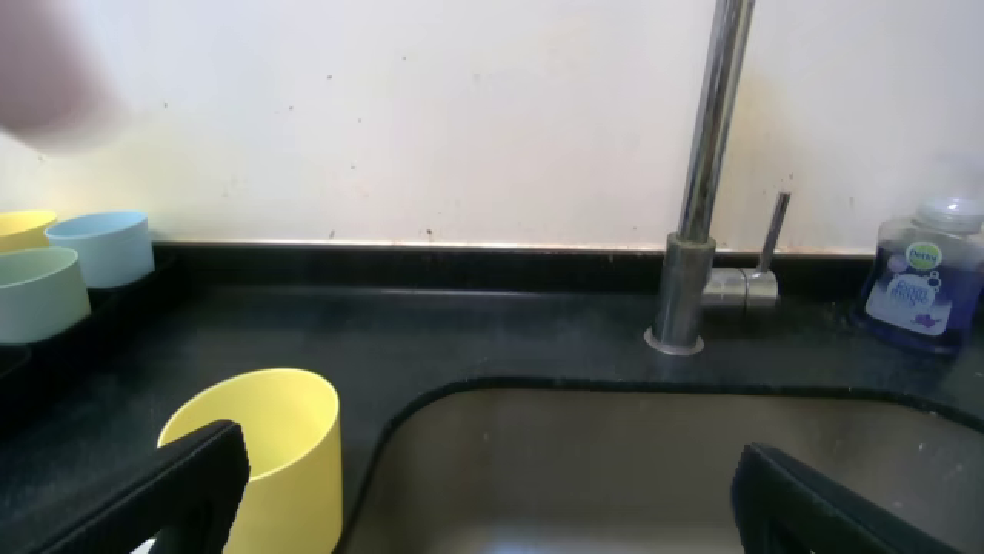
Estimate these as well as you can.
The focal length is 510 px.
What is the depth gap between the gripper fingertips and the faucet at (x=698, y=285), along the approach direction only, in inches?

11.0 inches

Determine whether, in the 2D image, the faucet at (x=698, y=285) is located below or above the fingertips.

above

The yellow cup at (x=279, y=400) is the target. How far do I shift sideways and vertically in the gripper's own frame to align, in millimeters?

112 millimeters left, 102 millimeters down

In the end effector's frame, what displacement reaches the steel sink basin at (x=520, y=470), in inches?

0.8 inches right, 9.4 inches down, 8.1 inches forward

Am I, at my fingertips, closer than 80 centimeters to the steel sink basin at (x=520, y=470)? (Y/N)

Y

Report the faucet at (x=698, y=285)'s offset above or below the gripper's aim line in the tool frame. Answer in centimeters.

11.3 centimeters down

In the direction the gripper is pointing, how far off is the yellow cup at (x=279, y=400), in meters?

0.129 meters

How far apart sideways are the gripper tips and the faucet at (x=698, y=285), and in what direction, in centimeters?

15.9 centimeters right

